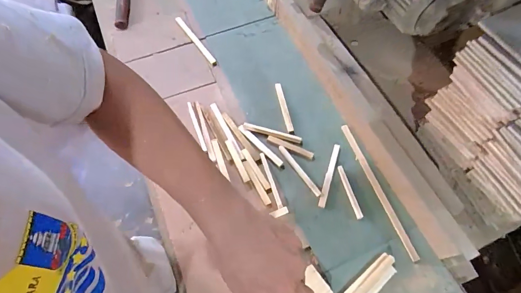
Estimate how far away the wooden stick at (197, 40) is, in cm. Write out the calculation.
Edge pixels: (176, 17), (216, 65)
Actual size: about 17.1 cm
Size in the image = sqrt((216 - 176)^2 + (65 - 17)^2) = 62 px
Focal length: about 310 px
Depth = focal length * actual size / size in the image = 310 * 17.1 / 62 = 85.5 cm
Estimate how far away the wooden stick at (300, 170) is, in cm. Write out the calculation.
Edge pixels: (279, 146), (320, 196)
Actual size: about 13.9 cm
Size in the image = sqrt((320 - 279)^2 + (196 - 146)^2) = 65 px
Depth = focal length * actual size / size in the image = 310 * 13.9 / 65 = 66.3 cm
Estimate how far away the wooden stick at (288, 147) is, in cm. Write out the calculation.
Edge pixels: (267, 137), (313, 157)
Actual size: about 11.2 cm
Size in the image = sqrt((313 - 267)^2 + (157 - 137)^2) = 50 px
Depth = focal length * actual size / size in the image = 310 * 11.2 / 50 = 69.4 cm
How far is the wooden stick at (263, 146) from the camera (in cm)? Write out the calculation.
Edge pixels: (238, 126), (283, 166)
Actual size: about 13.4 cm
Size in the image = sqrt((283 - 238)^2 + (166 - 126)^2) = 60 px
Depth = focal length * actual size / size in the image = 310 * 13.4 / 60 = 69.2 cm
